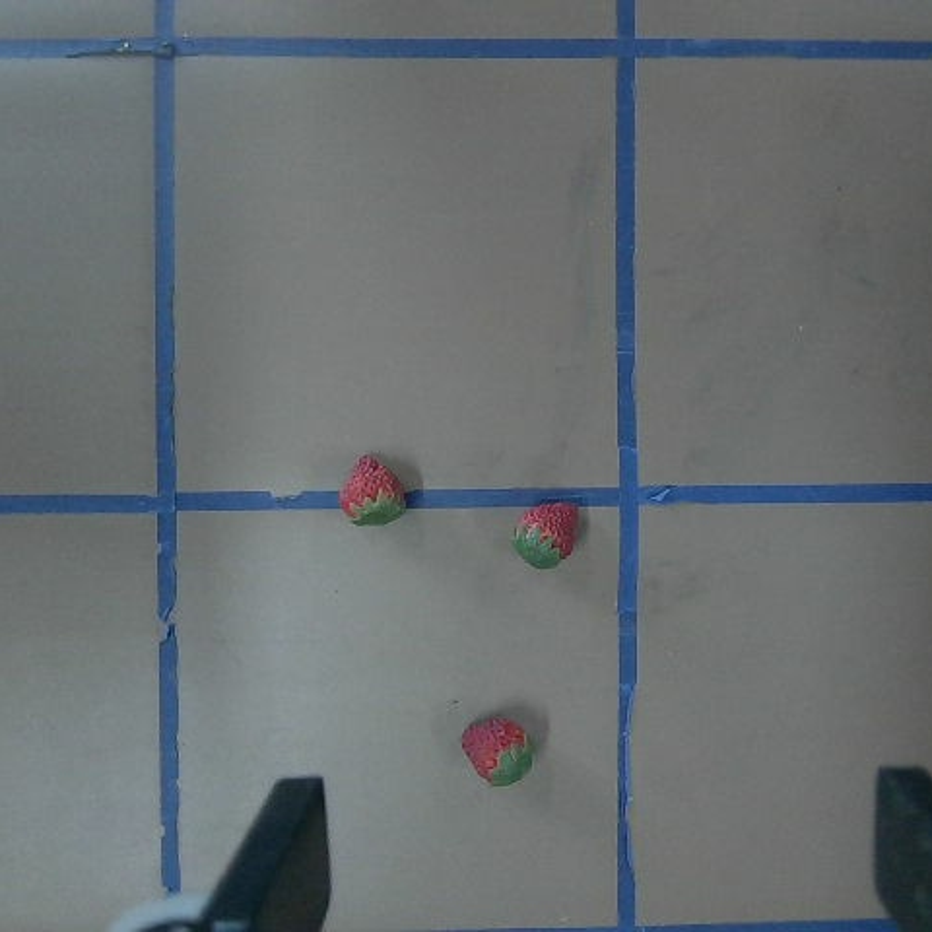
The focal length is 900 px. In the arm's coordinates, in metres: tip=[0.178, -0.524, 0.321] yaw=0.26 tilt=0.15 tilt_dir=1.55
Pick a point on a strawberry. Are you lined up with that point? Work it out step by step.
Strawberry: pixel (496, 746)
Going straight down, the gripper lands at: (532, 603)
Gap right in the image ≈ -0.021 m
Gap up in the image ≈ -0.070 m
Image right, in the arm's axes = (cos(yaw), sin(yaw)) = (cos(0.26), sin(0.26)) = (0.966, 0.257)
Image up, in the arm's axes = (-sin(yaw), cos(yaw)) = (-0.257, 0.966)
Move = gap right * image right + gap up * image up = -0.021 * (0.966, 0.257) + (-0.070) * (-0.257, 0.966) = (-0.002, -0.073) m
New position = tip + move = (0.178, -0.524) + (-0.002, -0.073) = (0.176, -0.597) m
Length of the move = sqrt((-0.002)^2 + (-0.073)^2) = 0.073 m
Lined up (within 0.02 m)? 0.073 >= 0.02, so no
